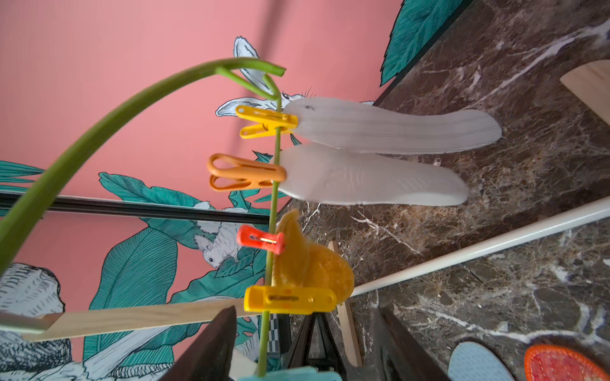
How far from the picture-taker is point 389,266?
1.195 ft

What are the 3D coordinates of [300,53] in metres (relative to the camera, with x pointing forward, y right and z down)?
(0.371, -0.003, -0.231)

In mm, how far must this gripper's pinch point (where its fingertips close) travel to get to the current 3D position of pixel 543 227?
244

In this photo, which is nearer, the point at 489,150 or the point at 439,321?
the point at 489,150

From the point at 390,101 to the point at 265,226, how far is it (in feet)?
2.20

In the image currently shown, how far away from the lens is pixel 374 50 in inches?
14.91

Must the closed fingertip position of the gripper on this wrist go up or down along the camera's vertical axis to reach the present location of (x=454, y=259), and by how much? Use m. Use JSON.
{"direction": "down", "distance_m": 0.021}

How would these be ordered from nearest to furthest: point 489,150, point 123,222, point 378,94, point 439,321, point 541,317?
1. point 541,317
2. point 489,150
3. point 439,321
4. point 378,94
5. point 123,222

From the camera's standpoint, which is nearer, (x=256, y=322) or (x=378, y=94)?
(x=378, y=94)

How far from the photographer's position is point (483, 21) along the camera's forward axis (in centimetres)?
27.7

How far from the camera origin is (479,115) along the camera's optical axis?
0.25 m

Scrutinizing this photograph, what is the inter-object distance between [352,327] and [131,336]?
0.61 metres

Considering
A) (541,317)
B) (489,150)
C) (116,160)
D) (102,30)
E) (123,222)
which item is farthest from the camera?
(123,222)

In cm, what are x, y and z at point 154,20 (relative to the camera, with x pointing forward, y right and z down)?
(31.3, -21.7, -24.0)

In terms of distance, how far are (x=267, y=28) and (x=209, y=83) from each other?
0.14 metres

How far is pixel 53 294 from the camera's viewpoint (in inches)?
22.05

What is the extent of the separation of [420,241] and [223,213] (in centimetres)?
70.6

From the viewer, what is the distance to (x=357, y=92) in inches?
17.70

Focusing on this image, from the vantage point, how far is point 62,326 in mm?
258

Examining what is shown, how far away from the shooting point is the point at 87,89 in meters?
0.39

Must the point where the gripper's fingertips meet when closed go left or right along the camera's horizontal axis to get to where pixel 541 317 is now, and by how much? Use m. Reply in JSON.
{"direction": "right", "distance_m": 0.231}

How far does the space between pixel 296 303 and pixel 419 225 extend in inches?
10.80

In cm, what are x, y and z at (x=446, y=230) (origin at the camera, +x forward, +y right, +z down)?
(29.0, 19.7, 4.5)

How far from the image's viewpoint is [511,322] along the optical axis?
0.22m

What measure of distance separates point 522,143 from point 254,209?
76.7 cm

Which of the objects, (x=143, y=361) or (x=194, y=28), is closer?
(x=194, y=28)

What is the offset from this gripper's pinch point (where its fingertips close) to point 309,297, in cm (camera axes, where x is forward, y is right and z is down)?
(2.7, 0.4, 0.4)
